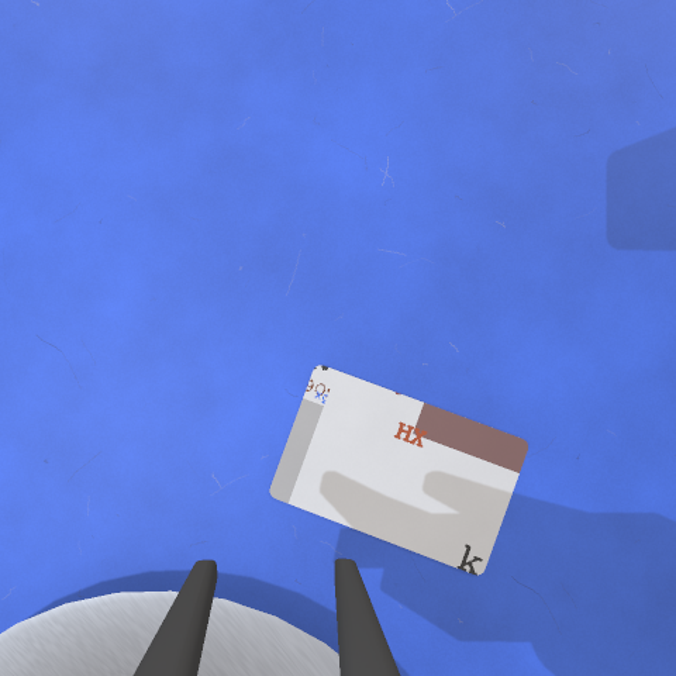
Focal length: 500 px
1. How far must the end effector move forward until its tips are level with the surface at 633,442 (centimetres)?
Around 6.1 centimetres
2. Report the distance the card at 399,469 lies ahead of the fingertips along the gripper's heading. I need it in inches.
Around 2.3 inches
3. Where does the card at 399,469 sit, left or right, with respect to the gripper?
Right
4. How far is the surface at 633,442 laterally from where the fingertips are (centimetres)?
13.0 centimetres right
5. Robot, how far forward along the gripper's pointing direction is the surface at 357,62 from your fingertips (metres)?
Around 0.122 metres
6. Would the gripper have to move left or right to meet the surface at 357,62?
Right
